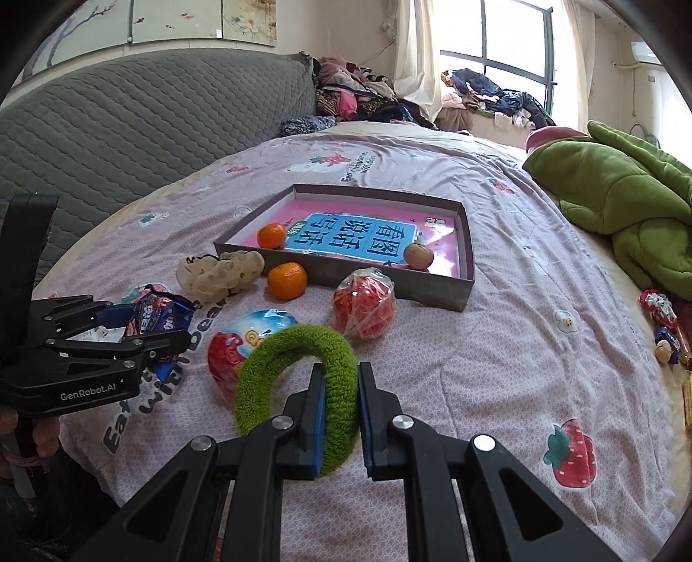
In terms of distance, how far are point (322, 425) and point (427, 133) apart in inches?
60.25

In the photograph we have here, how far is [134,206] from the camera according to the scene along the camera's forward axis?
54.2cm

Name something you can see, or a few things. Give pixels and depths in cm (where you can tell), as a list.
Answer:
- green fuzzy ring [299,376]
- window [515,48]
- pink-and-blue book [359,240]: 34.1 cm

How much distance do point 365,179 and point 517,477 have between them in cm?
57.7

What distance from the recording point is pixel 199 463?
54 mm

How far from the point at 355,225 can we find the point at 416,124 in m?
1.847

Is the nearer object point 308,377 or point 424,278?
point 308,377

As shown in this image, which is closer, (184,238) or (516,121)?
(184,238)

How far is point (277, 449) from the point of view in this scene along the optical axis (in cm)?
6.7

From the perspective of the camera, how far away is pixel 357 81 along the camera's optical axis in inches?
59.67

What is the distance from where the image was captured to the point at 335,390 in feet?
0.332

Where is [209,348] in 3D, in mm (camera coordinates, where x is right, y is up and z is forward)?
(-92, -31, 164)

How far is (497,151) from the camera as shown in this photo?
97.6cm

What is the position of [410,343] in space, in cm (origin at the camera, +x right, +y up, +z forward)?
(5.6, -3.4, 21.5)

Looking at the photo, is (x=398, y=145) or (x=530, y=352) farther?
(x=398, y=145)

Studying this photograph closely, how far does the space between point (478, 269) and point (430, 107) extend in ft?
7.769

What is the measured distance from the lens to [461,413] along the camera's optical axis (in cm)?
16.5

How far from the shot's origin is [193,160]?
2.522ft
